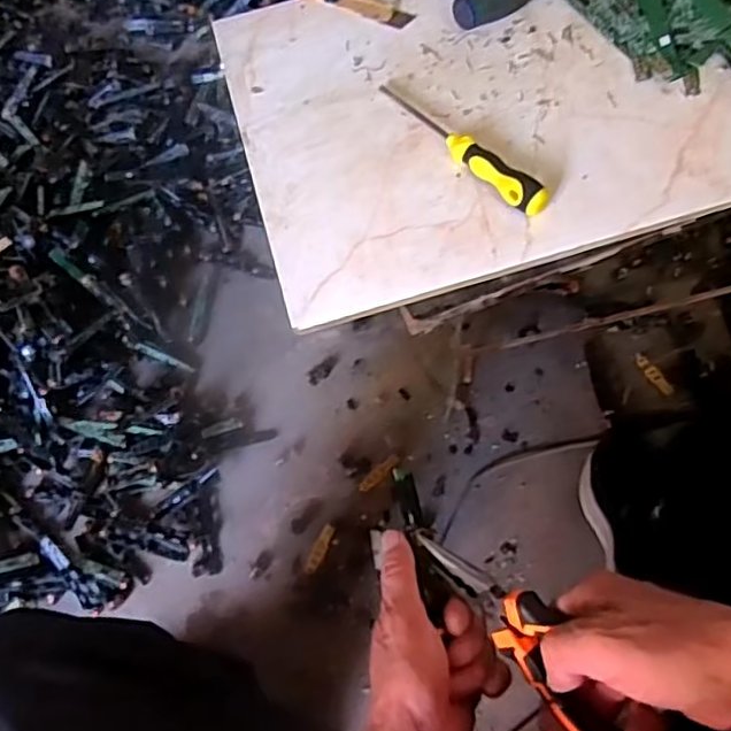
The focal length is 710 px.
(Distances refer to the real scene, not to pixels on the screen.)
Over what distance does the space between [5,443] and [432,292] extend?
26.42 inches

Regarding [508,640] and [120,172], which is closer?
[508,640]

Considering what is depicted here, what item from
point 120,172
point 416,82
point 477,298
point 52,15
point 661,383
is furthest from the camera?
point 52,15

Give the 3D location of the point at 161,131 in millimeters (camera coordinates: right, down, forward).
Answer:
(-301, -346, 1047)

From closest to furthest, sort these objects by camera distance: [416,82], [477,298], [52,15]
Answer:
[477,298]
[416,82]
[52,15]

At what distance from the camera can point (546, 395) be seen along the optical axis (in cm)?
89.4

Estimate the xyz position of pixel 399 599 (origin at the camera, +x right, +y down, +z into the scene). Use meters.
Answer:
(0.019, 0.131, 0.399)

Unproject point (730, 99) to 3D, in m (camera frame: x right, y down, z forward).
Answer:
(0.260, -0.190, 0.496)

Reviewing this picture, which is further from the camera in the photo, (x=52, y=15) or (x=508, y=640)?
(x=52, y=15)

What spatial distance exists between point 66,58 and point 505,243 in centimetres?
95.4

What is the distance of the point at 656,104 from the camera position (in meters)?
0.501

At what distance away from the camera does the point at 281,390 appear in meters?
0.925

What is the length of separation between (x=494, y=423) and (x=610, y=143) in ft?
1.504

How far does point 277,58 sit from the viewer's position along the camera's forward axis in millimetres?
542

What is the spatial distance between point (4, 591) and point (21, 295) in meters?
0.345

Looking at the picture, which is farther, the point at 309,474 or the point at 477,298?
the point at 309,474

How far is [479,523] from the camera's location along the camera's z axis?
2.751ft

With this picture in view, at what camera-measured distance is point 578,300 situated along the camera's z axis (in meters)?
0.923

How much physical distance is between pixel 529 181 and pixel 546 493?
0.480 meters

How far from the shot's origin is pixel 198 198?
1.008 m

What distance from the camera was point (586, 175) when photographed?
48.3 centimetres

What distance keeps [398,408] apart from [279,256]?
1.481ft

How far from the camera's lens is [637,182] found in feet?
1.562
